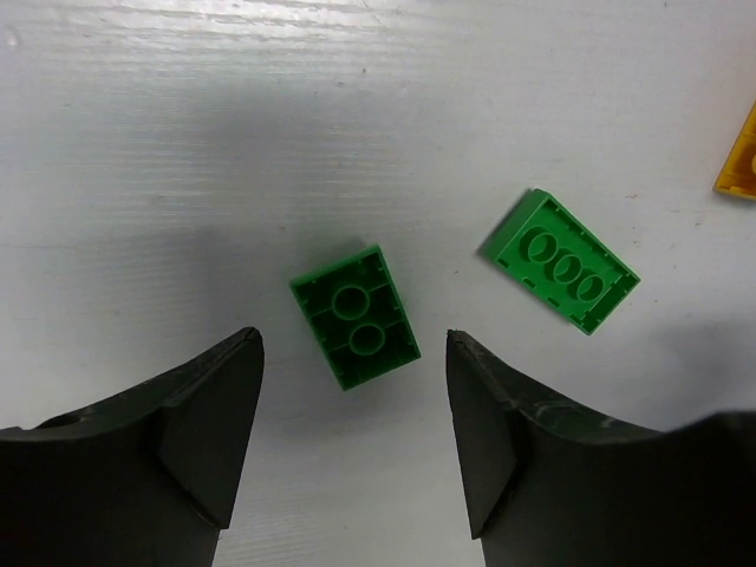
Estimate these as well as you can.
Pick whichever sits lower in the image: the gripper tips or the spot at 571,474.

The spot at 571,474 is lower in the image.

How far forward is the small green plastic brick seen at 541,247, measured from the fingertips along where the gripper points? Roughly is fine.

About 2 in along the axis.

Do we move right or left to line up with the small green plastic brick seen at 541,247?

Looks like right.

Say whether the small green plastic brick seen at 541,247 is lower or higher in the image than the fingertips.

The small green plastic brick seen at 541,247 is higher in the image.

